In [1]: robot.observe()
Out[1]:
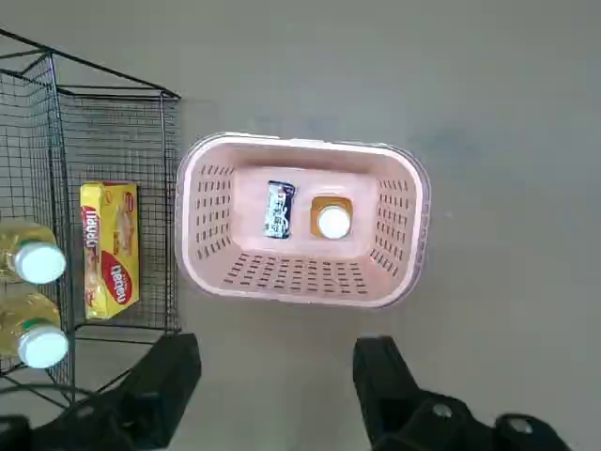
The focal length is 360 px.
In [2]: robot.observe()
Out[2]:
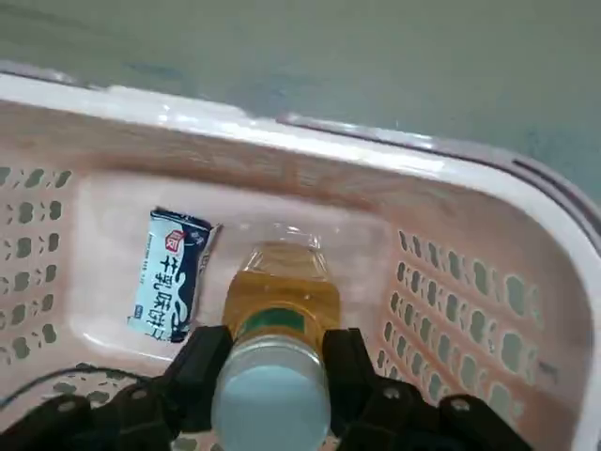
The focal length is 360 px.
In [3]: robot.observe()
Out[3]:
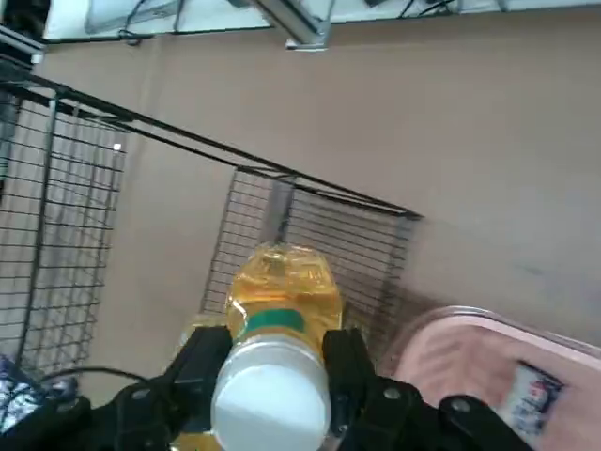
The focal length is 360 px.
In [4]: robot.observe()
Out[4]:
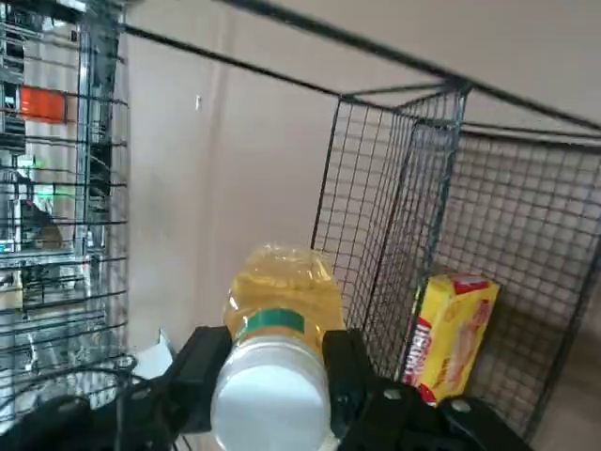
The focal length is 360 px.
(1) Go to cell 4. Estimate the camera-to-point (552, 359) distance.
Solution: Roughly 0.331 m
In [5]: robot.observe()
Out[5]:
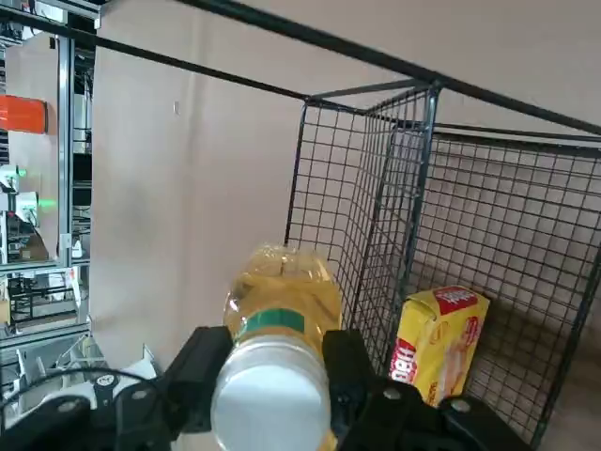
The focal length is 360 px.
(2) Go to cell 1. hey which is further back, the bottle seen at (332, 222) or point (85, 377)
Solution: Point (85, 377)
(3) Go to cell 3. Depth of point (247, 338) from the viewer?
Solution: Roughly 0.119 m
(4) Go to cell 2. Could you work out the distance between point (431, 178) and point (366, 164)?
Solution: Roughly 0.019 m
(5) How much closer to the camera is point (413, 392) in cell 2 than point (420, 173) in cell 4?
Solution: 0.327 m
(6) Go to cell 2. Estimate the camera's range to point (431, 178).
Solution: Roughly 0.103 m
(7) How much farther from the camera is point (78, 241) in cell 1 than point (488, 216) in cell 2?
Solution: 0.483 m
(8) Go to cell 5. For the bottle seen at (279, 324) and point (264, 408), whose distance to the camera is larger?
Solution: The bottle seen at (279, 324)
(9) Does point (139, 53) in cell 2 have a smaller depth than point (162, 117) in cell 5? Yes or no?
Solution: Yes
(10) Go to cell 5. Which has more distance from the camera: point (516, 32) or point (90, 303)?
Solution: Point (90, 303)
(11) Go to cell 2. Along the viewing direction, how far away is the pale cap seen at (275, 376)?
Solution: Roughly 0.103 m
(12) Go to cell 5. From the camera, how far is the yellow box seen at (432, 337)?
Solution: Roughly 0.281 m
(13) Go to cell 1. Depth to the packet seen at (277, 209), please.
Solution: Roughly 0.576 m
